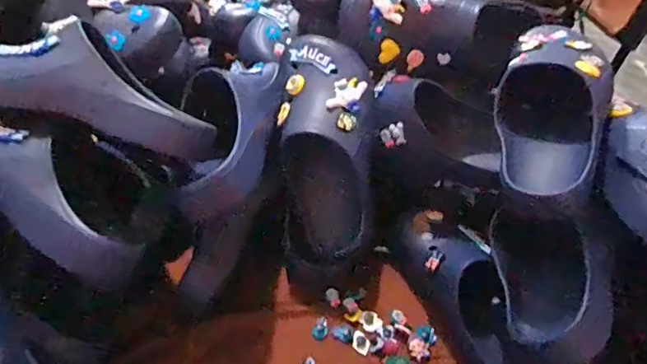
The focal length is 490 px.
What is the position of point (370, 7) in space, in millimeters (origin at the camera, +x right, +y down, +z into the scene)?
(58, -218, 615)

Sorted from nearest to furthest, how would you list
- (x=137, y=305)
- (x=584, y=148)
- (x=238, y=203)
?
(x=584, y=148) < (x=137, y=305) < (x=238, y=203)

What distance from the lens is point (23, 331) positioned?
49.8 centimetres

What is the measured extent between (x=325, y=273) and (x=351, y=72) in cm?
25.8

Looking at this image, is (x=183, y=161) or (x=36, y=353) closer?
(x=36, y=353)

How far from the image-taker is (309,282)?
639 millimetres

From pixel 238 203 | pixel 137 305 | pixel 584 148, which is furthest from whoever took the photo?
pixel 238 203

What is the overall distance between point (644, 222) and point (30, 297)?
0.62 meters

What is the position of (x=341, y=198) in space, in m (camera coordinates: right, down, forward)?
(0.024, 0.022, 0.655)

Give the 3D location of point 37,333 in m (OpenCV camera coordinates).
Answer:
(-0.293, 0.154, 0.504)

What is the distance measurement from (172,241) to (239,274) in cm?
9.3

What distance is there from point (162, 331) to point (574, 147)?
48.6cm

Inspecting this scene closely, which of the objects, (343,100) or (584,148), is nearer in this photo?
(584,148)

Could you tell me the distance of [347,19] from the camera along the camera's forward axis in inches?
24.81

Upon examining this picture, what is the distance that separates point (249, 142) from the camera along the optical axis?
61.6 centimetres

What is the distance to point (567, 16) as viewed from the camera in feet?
4.27

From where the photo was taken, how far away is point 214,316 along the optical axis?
0.60m

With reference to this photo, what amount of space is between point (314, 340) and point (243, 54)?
1.440 feet

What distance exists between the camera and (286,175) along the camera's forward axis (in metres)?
0.64

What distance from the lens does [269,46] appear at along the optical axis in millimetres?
754

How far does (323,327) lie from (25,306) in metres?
0.32

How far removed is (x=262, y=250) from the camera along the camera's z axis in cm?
63.2

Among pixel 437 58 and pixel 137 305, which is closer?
pixel 137 305
